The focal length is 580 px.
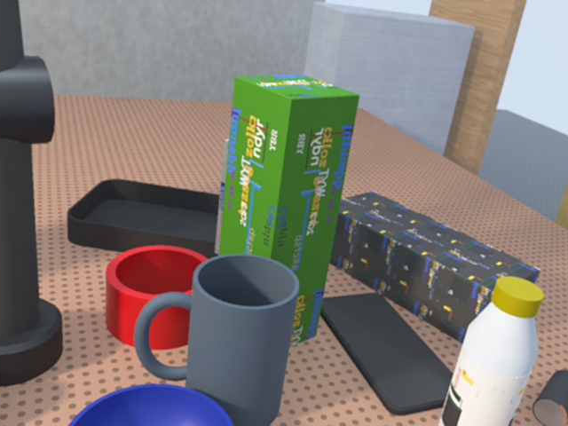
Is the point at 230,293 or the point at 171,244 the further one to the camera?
the point at 171,244

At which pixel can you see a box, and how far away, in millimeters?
(287,179), 413 millimeters

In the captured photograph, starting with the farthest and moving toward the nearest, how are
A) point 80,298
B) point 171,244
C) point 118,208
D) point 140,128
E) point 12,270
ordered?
1. point 140,128
2. point 118,208
3. point 171,244
4. point 80,298
5. point 12,270

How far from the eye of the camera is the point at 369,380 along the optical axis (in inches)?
18.14

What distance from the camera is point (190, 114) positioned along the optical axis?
1.126 metres

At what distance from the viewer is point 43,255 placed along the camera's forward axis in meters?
0.586

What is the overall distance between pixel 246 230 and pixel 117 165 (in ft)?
1.455

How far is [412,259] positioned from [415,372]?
0.397 feet

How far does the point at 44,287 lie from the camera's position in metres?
0.534

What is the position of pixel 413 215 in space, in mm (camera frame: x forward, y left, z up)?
(635, -144, -2)

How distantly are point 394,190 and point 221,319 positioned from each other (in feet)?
1.888

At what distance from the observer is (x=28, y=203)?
0.390 m

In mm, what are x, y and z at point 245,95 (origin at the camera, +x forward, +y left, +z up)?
(422, 28, 86)

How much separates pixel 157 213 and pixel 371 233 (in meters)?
0.267

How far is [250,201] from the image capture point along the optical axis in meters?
0.440

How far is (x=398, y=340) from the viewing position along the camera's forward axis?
1.679ft

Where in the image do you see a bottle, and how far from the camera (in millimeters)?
(495, 358), 366 millimeters

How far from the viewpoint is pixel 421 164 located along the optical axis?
3.370 ft

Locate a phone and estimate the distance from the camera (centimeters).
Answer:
(388, 353), 49.2 centimeters
